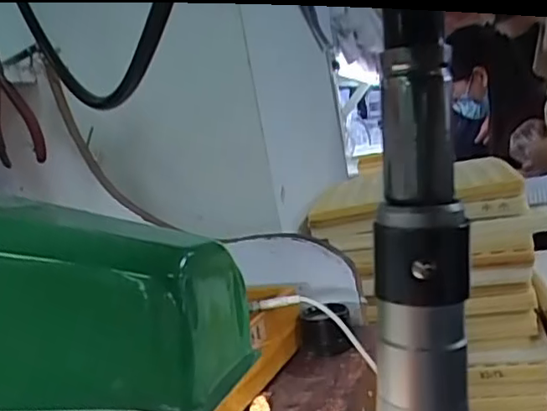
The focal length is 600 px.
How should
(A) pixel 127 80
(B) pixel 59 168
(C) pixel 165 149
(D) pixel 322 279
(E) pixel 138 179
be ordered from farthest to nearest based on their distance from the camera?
(E) pixel 138 179, (C) pixel 165 149, (B) pixel 59 168, (D) pixel 322 279, (A) pixel 127 80

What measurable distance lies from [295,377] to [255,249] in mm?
133

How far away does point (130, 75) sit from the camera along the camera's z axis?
376 mm

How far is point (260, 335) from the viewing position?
42.4cm

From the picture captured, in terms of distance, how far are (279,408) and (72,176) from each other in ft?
1.037

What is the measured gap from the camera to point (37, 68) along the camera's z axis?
57.3cm

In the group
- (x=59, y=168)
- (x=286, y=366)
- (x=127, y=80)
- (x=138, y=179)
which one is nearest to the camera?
(x=127, y=80)

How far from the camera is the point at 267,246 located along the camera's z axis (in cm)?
53.2

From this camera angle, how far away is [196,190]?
73.6 cm

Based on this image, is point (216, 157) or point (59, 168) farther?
point (216, 157)

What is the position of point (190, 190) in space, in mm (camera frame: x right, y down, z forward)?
(-102, -18, 735)

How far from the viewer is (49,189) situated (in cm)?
60.5

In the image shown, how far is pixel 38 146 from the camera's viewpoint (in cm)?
51.2

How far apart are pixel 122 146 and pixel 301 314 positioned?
30.1 cm

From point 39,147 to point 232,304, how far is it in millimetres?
379

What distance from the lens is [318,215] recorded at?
2.377ft

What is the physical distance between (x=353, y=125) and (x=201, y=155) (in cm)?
193.4

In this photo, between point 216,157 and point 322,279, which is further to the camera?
point 216,157

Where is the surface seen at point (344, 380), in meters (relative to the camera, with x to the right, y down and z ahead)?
(0.050, 0.122, 0.423)

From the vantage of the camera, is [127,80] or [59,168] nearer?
[127,80]

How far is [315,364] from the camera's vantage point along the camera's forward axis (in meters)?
0.454

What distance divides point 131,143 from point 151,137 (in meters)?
0.036

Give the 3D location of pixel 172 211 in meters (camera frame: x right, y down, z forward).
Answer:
(-0.133, 0.008, 0.784)
